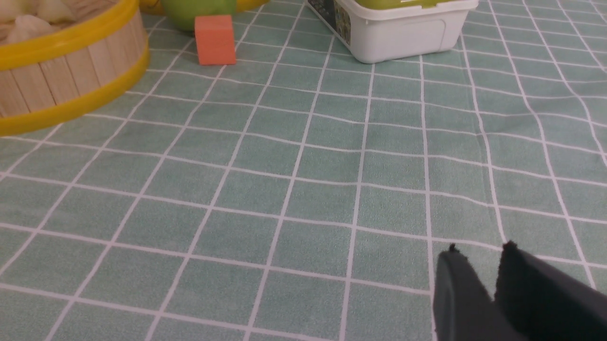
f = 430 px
Input: How far back from the lens is the spot at x=390, y=176? (in meters) Number only.
Output: 0.315
Input: What's the depth of the spot at x=158, y=326 in this frame? (in meters) Number only.
Output: 0.223
Input: distance camera the spot at x=252, y=23
(in meters) Number only.
Output: 0.496
Input: What distance is the spot at x=188, y=161 from the camera at? (in meters) Number only.
Output: 0.318
